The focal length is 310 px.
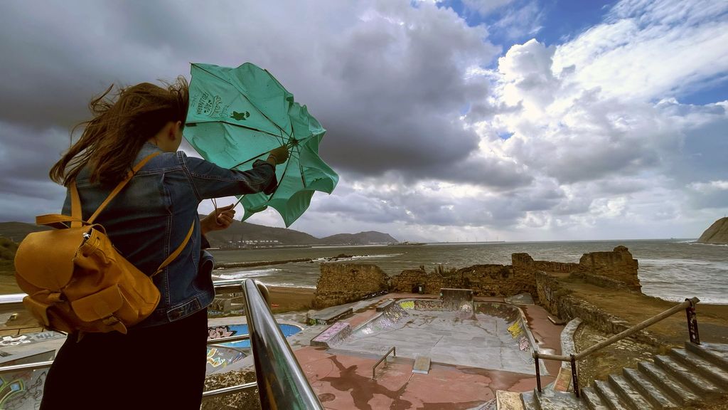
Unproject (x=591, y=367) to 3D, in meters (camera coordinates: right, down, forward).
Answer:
(4.48, 3.20, 6.12)

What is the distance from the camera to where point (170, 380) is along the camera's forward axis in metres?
0.92

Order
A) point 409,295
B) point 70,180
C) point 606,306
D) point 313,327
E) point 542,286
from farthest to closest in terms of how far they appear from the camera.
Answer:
point 409,295, point 542,286, point 313,327, point 606,306, point 70,180

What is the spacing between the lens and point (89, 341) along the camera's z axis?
83 centimetres

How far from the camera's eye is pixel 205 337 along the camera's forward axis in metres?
1.06

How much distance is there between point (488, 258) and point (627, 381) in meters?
58.0

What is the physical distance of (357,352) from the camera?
927 centimetres

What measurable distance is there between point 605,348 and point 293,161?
8.16 m

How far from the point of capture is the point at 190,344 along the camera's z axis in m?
0.99

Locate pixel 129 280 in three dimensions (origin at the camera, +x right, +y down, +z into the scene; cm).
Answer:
(-57, 18, 75)

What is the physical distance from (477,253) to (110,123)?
8343 centimetres

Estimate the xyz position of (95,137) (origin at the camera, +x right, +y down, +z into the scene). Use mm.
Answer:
(-799, -202, 925)

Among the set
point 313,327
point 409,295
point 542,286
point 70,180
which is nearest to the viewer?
point 70,180

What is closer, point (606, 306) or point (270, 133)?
point (270, 133)

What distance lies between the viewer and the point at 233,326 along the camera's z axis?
14.0 metres

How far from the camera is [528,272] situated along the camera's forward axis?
744 inches

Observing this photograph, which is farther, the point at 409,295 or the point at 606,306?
the point at 409,295

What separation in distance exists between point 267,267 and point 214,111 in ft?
195

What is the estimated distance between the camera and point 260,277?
135 ft

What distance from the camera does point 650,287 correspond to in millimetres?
25078

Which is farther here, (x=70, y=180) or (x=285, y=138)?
(x=285, y=138)

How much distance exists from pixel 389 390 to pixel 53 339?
12889mm

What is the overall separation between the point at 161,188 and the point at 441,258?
68.1 metres
